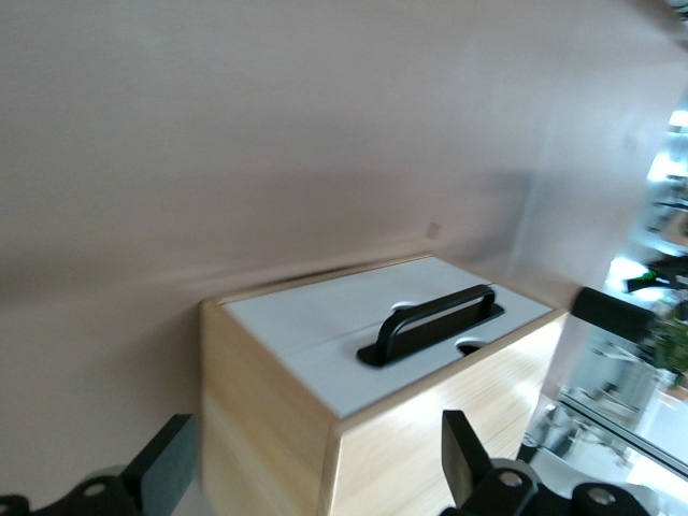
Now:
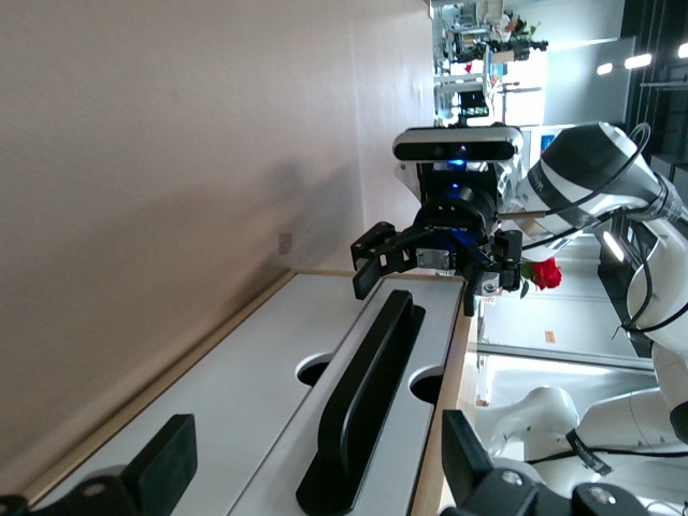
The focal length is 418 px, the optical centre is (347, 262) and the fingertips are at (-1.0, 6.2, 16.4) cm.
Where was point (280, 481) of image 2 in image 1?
[353, 343]
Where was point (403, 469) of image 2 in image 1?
[421, 369]
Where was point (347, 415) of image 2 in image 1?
[399, 324]
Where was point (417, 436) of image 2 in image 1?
[440, 363]
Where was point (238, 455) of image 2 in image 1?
[338, 324]
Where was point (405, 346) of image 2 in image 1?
[470, 323]
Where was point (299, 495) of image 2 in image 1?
[359, 351]
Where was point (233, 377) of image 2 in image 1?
[354, 292]
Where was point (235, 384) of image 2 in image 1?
[354, 296]
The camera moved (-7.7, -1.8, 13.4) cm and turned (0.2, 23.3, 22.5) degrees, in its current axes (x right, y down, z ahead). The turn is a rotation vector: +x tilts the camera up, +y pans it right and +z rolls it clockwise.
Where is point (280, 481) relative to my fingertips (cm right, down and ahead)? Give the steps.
In image 1: (353, 343)
Lens distortion: small
Without the rotation = (353, 343) rotated by (-0.2, -23.3, -22.5) degrees = (213, 375)
Shift in y = 375 - 481 = -106 px
Pixels from centre = 375 - 262 = 113 px
Depth = (focal length * move down - pixels from centre * move ahead) / shift = (418 * (-1.8) - 113 * 13.4) / (-106) = (-752.4 - 1514.2) / (-106) = -2266.6 / (-106) = 21.4 cm
Right of the camera = (x - centre x) * depth / focal length = (280 - 347) * 21.4 / 418 = -3.4 cm
Down from the camera = (y - centre y) * depth / focal length = (481 - 262) * 21.4 / 418 = 11.2 cm
From the fingertips = (right, down, depth) - fingertips = (-3.4, 11.2, 21.4) - (-1.0, 6.2, 16.4) = (-2.4, 5.0, 5.0) cm
Would the fingertips close on that exact spot? no
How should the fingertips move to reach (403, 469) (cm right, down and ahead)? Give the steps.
In image 1: (421, 369)
Lens distortion: small
Without the rotation = (421, 369) rotated by (-0.2, -23.3, -22.5) degrees = (289, 367)
Shift in x = 289 - 403 = -114 px
Pixels from centre = 289 - 347 = -58 px
Depth = (focal length * move right - pixels from centre * move ahead) / shift = (418 * (-7.7) - (-58) * 13.4) / (-114) = (-3218.6 - (-777.2)) / (-114) = -2441.4 / (-114) = 21.4 cm
Right of the camera = (x - centre x) * depth / focal length = (403 - 347) * 21.4 / 418 = 2.9 cm
Down from the camera = (y - centre y) * depth / focal length = (469 - 262) * 21.4 / 418 = 10.6 cm
From the fingertips = (right, down, depth) - fingertips = (2.9, 10.6, 21.4) - (-1.0, 6.2, 16.4) = (3.9, 4.4, 5.0) cm
Would the fingertips close on that exact spot? no
